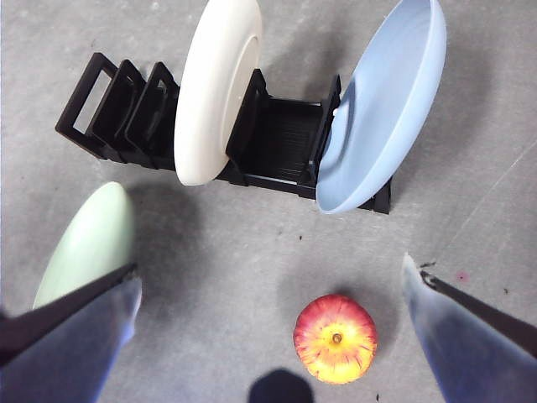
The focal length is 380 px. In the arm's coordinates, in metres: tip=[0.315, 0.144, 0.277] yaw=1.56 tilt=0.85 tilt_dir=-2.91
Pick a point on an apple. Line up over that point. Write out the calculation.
Apple: at (336, 338)
Spot straight below the gripper: (336, 335)
Offset right in the image ≈ 0.000 m
Offset up in the image ≈ -0.002 m
Image right, in the arm's axes = (cos(yaw), sin(yaw)) = (cos(1.56), sin(1.56)) = (0.011, 1.000)
Image up, in the arm's axes = (-sin(yaw), cos(yaw)) = (-1.000, 0.011)
Move = offset right · image right + offset up · image up = 0.000 · (0.011, 1.000) + (-0.002) · (-1.000, 0.011) = (0.002, 0.000) m
Target = tip + move = (0.315, 0.144) + (0.002, 0.000) = (0.317, 0.144) m
Length of the move = √(0.002² + 0.000²) = 0.002 m
Lined up already (within 0.02 m)? 0.002 < 0.02, so yes
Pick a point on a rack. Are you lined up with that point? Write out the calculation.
Rack: at (277, 143)
Spot straight below the gripper: (336, 335)
Offset right in the image ≈ -0.060 m
Offset up in the image ≈ 0.224 m
Image right, in the arm's axes = (cos(yaw), sin(yaw)) = (cos(1.56), sin(1.56)) = (0.011, 1.000)
Image up, in the arm's axes = (-sin(yaw), cos(yaw)) = (-1.000, 0.011)
Move = offset right · image right + offset up · image up = -0.060 · (0.011, 1.000) + 0.224 · (-1.000, 0.011) = (-0.225, -0.058) m
Target = tip + move = (0.315, 0.144) + (-0.225, -0.058) = (0.090, 0.086) m
Length of the move = √((-0.225)² + (-0.058)²) = 0.232 m
Lined up (within 0.02 m)? 0.232 ≥ 0.02, so no
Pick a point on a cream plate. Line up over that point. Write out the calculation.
Cream plate: at (216, 88)
Spot straight below the gripper: (336, 335)
Offset right in the image ≈ -0.069 m
Offset up in the image ≈ 0.172 m
Image right, in the arm's axes = (cos(yaw), sin(yaw)) = (cos(1.56), sin(1.56)) = (0.011, 1.000)
Image up, in the arm's axes = (-sin(yaw), cos(yaw)) = (-1.000, 0.011)
Move = offset right · image right + offset up · image up = -0.069 · (0.011, 1.000) + 0.172 · (-1.000, 0.011) = (-0.173, -0.067) m
Target = tip + move = (0.315, 0.144) + (-0.173, -0.067) = (0.142, 0.077) m
Length of the move = √((-0.173)² + (-0.067)²) = 0.186 m
Lined up already (within 0.02 m)? 0.186 ≥ 0.02, so no
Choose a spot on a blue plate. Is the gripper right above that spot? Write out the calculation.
Blue plate: at (382, 110)
Spot straight below the gripper: (336, 335)
Offset right in the image ≈ 0.059 m
Offset up in the image ≈ 0.199 m
Image right, in the arm's axes = (cos(yaw), sin(yaw)) = (cos(1.56), sin(1.56)) = (0.011, 1.000)
Image up, in the arm's axes = (-sin(yaw), cos(yaw)) = (-1.000, 0.011)
Move = offset right · image right + offset up · image up = 0.059 · (0.011, 1.000) + 0.199 · (-1.000, 0.011) = (-0.198, 0.061) m
Target = tip + move = (0.315, 0.144) + (-0.198, 0.061) = (0.117, 0.205) m
Length of the move = √((-0.198)² + 0.061²) = 0.207 m
Lined up (within 0.02 m)? 0.207 ≥ 0.02, so no
